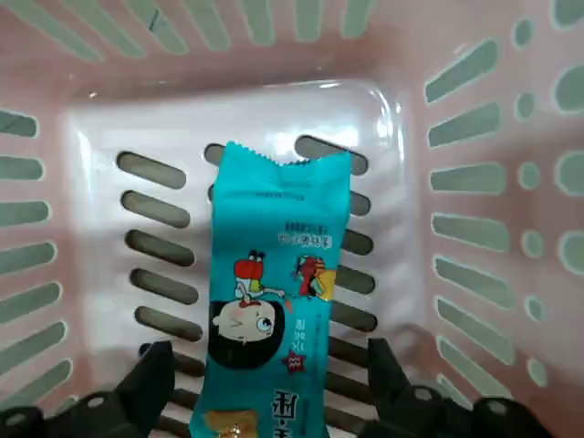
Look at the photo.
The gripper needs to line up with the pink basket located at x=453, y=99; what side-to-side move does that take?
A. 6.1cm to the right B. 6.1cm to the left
A
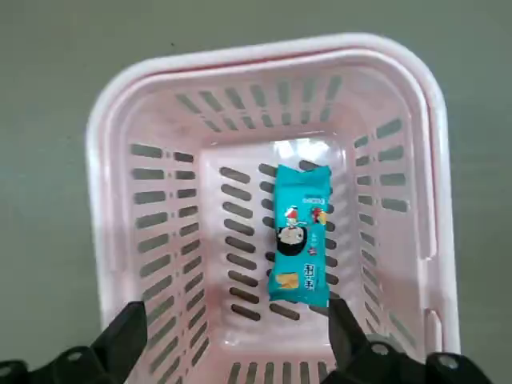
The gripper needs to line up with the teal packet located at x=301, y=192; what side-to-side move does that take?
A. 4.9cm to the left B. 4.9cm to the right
B
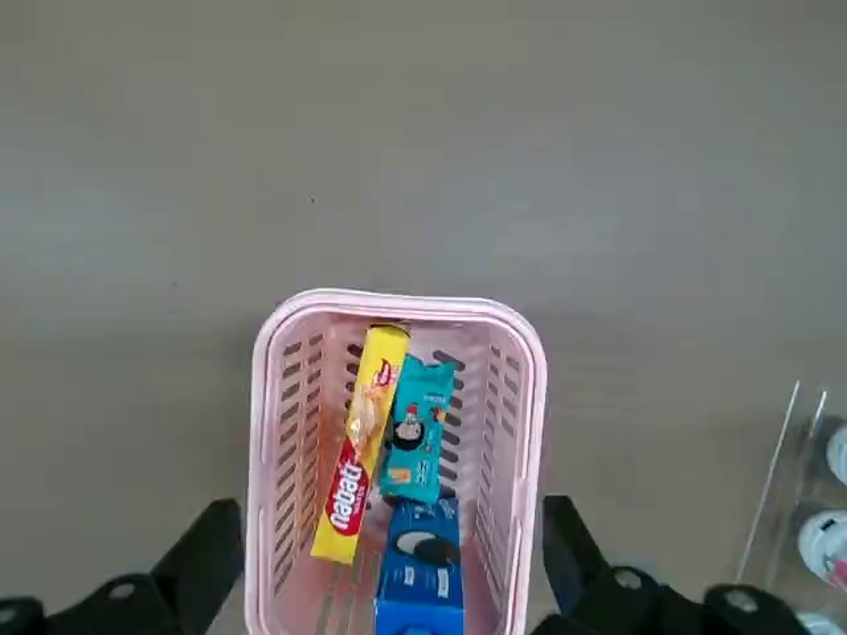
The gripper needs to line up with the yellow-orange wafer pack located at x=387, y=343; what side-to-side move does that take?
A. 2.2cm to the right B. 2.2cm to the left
B
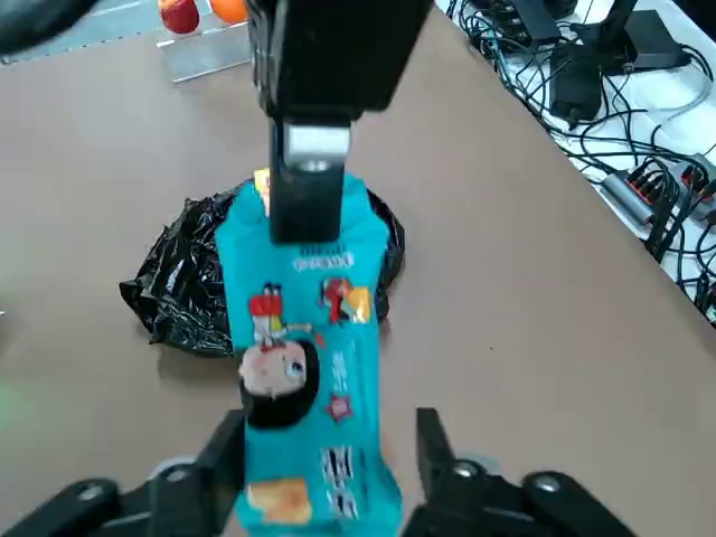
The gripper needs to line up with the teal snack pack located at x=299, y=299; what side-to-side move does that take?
1.2cm to the left.
